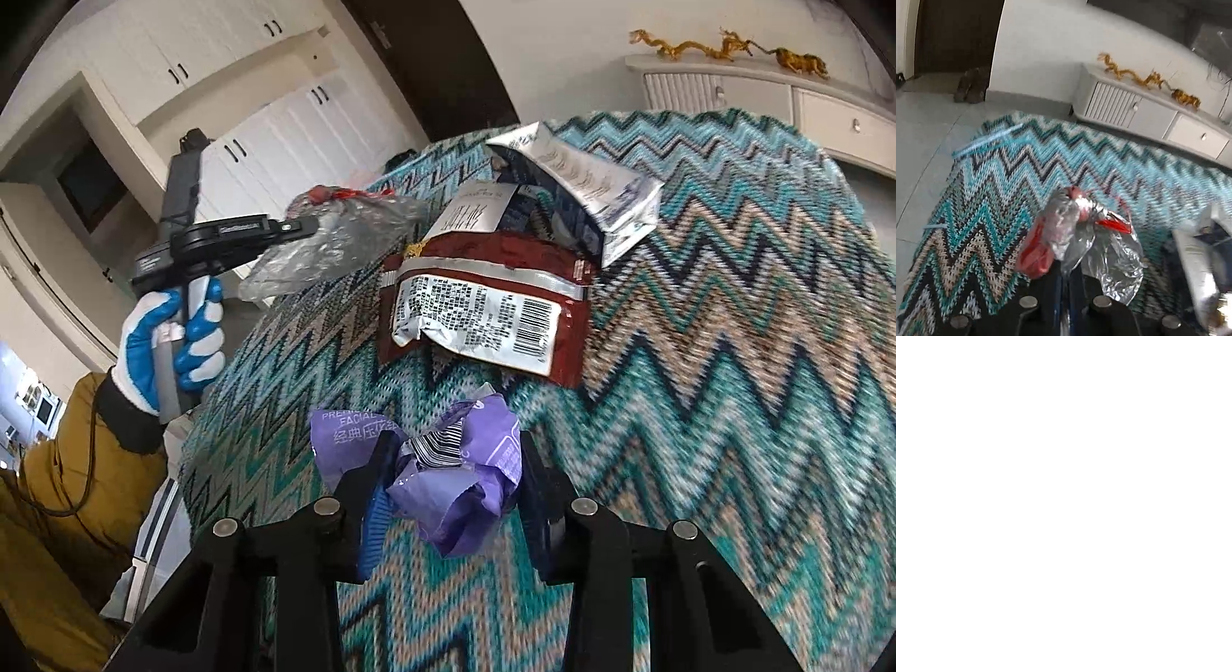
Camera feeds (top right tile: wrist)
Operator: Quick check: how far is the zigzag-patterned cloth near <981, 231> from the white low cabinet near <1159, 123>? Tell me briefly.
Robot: Around 5 feet.
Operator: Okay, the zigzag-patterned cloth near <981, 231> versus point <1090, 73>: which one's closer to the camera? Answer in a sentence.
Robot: The nearer one is the zigzag-patterned cloth near <981, 231>.
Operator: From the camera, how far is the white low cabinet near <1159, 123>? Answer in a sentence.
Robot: The camera is 4 feet from the white low cabinet near <1159, 123>.
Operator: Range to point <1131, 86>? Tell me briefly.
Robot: 4 feet, roughly.
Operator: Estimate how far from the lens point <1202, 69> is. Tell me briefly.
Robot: Maybe 5 feet.
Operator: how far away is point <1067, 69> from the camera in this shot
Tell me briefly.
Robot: 5 feet, roughly.
